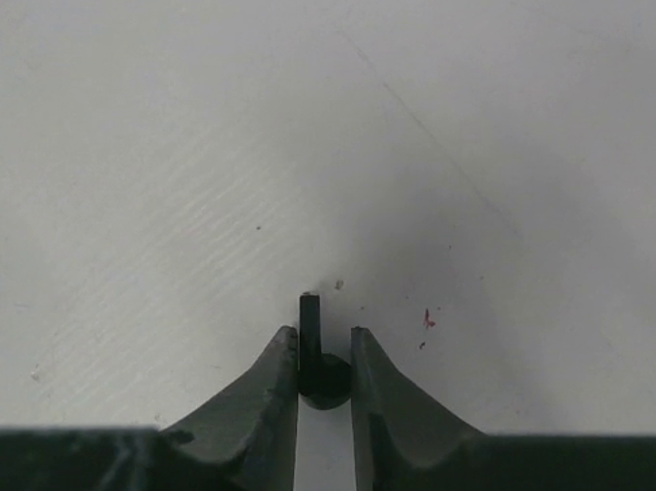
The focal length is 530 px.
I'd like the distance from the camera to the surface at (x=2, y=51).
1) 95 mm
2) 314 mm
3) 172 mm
3
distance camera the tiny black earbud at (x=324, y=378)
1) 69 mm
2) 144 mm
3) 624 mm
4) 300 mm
2
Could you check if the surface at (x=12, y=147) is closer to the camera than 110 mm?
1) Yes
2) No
2
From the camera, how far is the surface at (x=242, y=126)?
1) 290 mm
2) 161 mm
2
